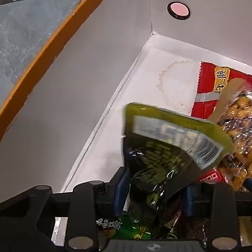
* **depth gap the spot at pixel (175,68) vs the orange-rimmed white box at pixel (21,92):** 12 cm.
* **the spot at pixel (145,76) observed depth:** 24 cm.
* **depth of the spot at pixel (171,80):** 23 cm.
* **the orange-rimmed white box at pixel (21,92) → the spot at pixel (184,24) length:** 17 cm.
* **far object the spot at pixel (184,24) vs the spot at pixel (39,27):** The spot at pixel (39,27).
